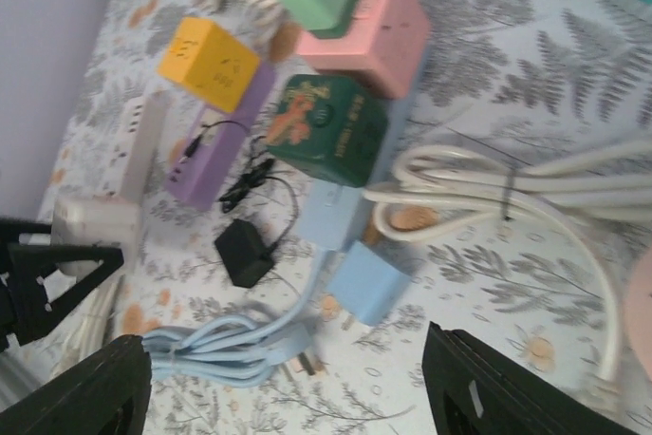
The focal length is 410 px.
**Question:** With image x growing to the right, if the target is the pink block near column 375, row 55 and the gripper is at the yellow cube socket, is the error (target x minus gripper x) positive or negative?
A) positive
B) negative
**Answer:** A)

**Question:** With the camera looking straight north, which compass direction, east or west, leads from the yellow cube socket toward the pink block near column 375, row 55?
A) west
B) east
**Answer:** B)

**Question:** If the robot visits the purple block near column 196, row 176 first and then the dark green block near column 327, row 130, which way does it travel between them, left or right?
A) right
B) left
**Answer:** A)

